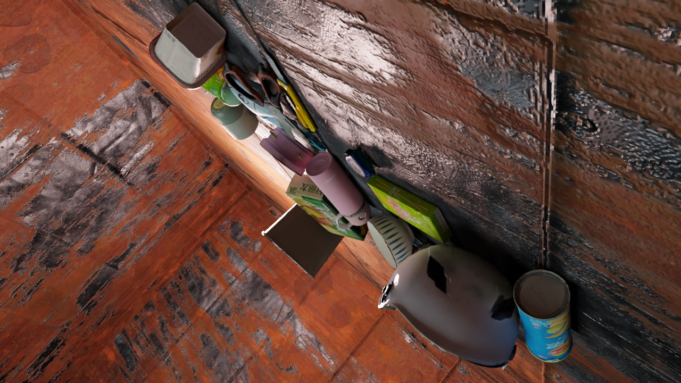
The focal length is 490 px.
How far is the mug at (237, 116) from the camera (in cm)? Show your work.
Edge pixels: (214, 98), (251, 135)
Physical span ≈ 13.2 cm
Span in pixels = √((251 − 214)² + (135 − 98)²) = 52 px
Depth = focal length × physical span ÷ span in pixels = 490 × 13.2 ÷ 52 = 124.4 cm
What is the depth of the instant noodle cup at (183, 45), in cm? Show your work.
Edge pixels: (216, 21), (166, 71)
Physical span ≈ 12.7 cm
Span in pixels = √((216 − 166)² + (71 − 21)²) = 71 px
Depth = focal length × physical span ÷ span in pixels = 490 × 12.7 ÷ 71 = 87.6 cm
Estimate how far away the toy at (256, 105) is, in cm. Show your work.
Edge pixels: (226, 81), (296, 127)
Physical span ≈ 16.6 cm
Span in pixels = √((296 − 226)² + (127 − 81)²) = 84 px
Depth = focal length × physical span ÷ span in pixels = 490 × 16.6 ÷ 84 = 96.8 cm
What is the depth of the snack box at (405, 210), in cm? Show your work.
Edge pixels: (367, 181), (451, 233)
Physical span ≈ 17.3 cm
Span in pixels = √((451 − 367)² + (233 − 181)²) = 99 px
Depth = focal length × physical span ÷ span in pixels = 490 × 17.3 ÷ 99 = 85.6 cm
